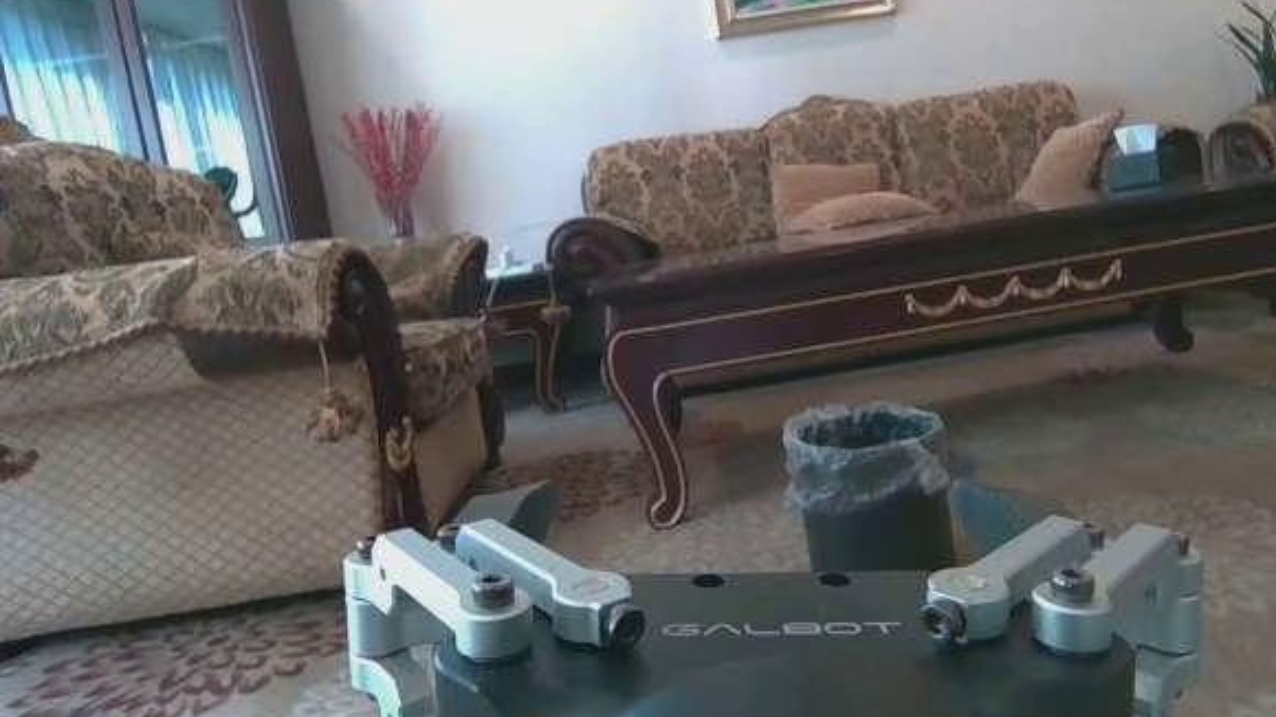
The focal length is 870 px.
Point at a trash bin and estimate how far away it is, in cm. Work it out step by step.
Pixel: (867, 487)
Edges: (789, 493), (949, 482)
Span in the image = sqrt((949 - 789)^2 + (493 - 482)^2) = 160 px
True span: about 22.7 cm
Depth = focal length * true span / span in the image = 870 * 22.7 / 160 = 123.4 cm
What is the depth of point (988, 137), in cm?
356.9
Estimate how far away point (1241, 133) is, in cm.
277.8
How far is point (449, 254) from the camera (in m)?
2.358
